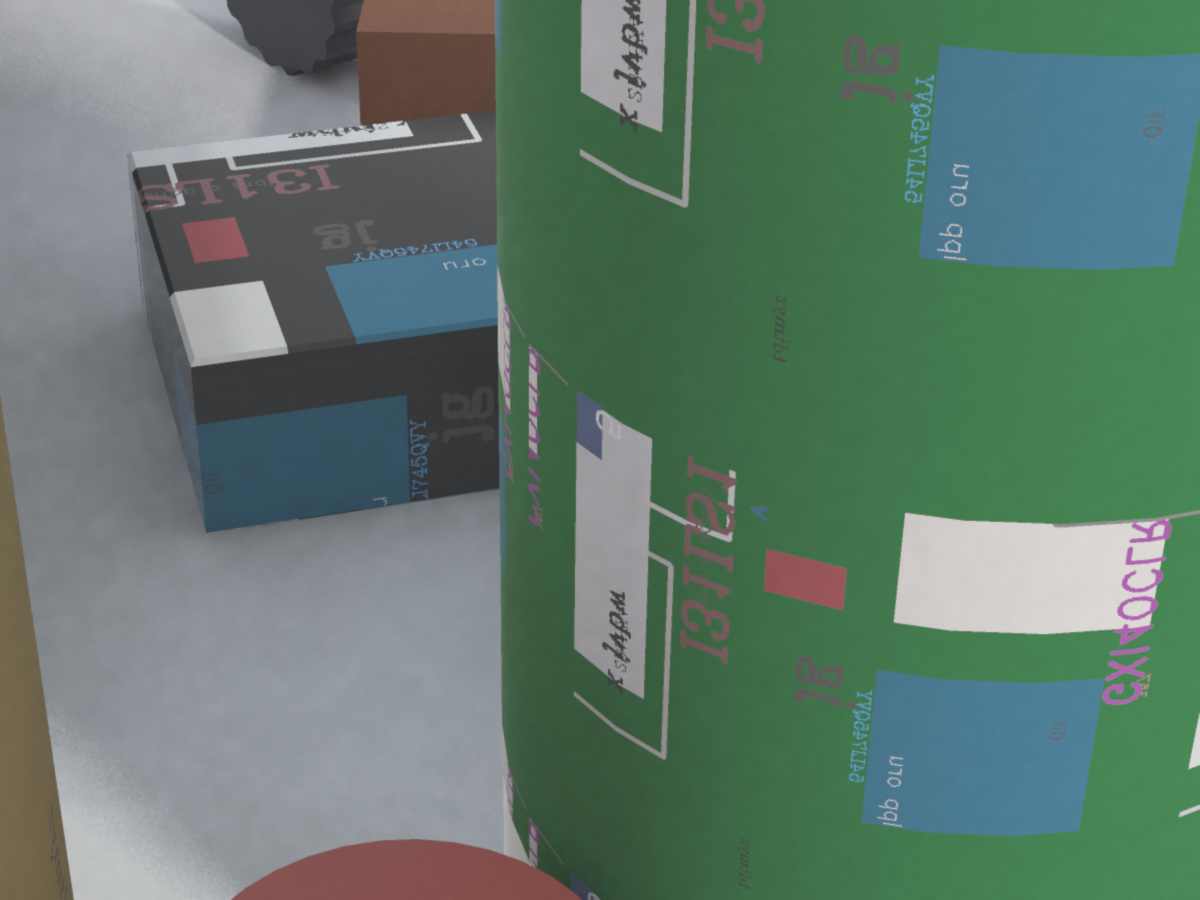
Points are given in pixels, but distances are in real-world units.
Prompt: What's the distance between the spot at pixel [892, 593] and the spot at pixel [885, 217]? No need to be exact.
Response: They're about 3cm apart.

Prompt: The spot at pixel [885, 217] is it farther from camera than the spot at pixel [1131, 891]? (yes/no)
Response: No

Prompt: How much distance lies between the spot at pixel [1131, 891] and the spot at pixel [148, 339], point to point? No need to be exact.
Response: Best guess: 24cm.

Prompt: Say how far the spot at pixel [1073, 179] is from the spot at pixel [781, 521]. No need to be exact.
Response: Looks like 4cm.

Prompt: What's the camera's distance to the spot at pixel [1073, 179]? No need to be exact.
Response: It's 17cm away.

